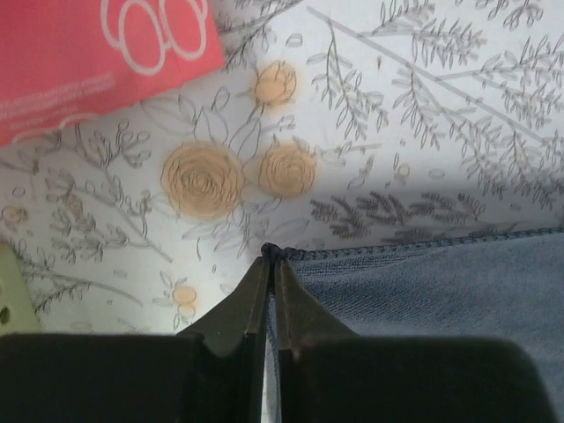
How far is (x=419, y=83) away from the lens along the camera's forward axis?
172 millimetres

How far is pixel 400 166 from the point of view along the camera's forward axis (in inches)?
7.30

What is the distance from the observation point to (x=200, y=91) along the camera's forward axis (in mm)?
170

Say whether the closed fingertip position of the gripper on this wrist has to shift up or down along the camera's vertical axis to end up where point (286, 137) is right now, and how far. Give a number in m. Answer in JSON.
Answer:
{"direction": "up", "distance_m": 0.056}

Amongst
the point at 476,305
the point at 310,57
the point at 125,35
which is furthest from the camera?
the point at 476,305

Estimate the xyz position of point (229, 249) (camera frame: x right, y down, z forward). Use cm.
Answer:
(-2.7, 2.0, 19.8)

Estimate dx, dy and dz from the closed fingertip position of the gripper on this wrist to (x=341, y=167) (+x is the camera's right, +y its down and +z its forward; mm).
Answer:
(33, -42, 36)

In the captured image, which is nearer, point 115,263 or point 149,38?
point 149,38

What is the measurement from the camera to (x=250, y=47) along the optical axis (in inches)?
6.46

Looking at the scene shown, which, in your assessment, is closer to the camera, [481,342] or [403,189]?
[481,342]

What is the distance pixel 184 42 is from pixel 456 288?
18.1cm

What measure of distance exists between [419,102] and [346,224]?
67mm

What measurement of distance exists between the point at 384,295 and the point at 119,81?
6.33 inches

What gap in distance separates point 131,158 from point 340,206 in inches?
4.11

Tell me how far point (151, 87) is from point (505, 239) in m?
0.188

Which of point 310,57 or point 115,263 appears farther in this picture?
point 115,263

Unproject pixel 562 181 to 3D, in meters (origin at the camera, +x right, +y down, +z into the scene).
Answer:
(0.142, -0.015, 0.191)

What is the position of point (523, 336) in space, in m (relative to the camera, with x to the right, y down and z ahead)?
(0.139, 0.072, 0.217)

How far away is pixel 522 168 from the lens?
0.617ft

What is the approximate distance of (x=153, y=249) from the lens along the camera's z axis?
19.7 cm

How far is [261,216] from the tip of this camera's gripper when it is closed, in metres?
0.048

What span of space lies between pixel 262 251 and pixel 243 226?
0.053 feet

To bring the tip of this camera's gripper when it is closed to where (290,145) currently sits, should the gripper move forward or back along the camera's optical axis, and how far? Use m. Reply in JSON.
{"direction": "forward", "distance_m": 0.031}

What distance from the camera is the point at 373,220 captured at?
7.70 inches

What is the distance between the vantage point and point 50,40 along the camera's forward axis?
13.1cm

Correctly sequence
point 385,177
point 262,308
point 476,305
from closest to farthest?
1. point 262,308
2. point 385,177
3. point 476,305

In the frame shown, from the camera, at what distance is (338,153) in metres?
0.182
